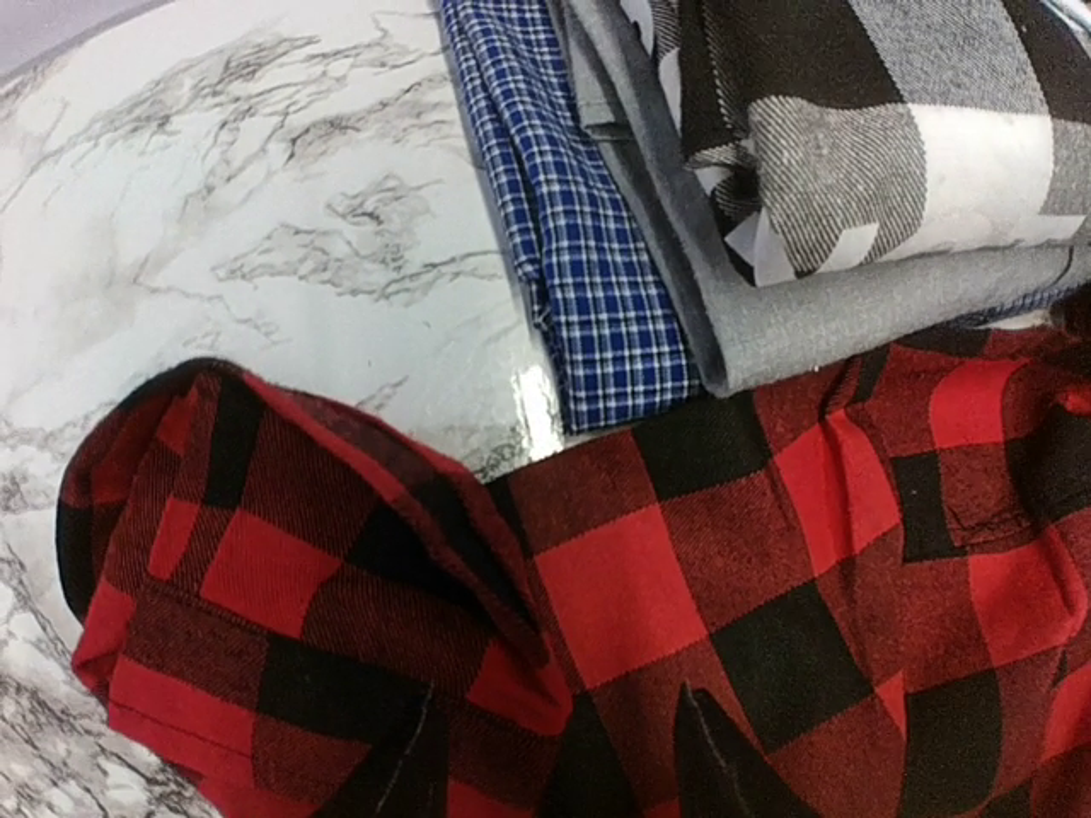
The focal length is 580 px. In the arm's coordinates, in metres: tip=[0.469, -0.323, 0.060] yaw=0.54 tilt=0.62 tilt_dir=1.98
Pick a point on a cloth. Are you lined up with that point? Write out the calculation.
Cloth: pixel (604, 316)
Where the gripper would land, going straight down: (549, 679)
Offset right in the picture ≈ 0.013 m
Offset up in the picture ≈ 0.084 m
Picture right, in the arm's axes = (cos(yaw), sin(yaw)) = (cos(0.54), sin(0.54)) = (0.858, 0.514)
Picture up, in the arm's axes = (-sin(yaw), cos(yaw)) = (-0.514, 0.858)
Move = offset right × picture right + offset up × picture up = 0.013 × (0.858, 0.514) + 0.084 × (-0.514, 0.858) = (-0.032, 0.079) m
Goal = tip + move = (0.469, -0.323) + (-0.032, 0.079) = (0.437, -0.244) m
Length of the move = √((-0.032)² + 0.079²) = 0.085 m
Lined up (within 0.02 m)? 0.085 ≥ 0.02, so no
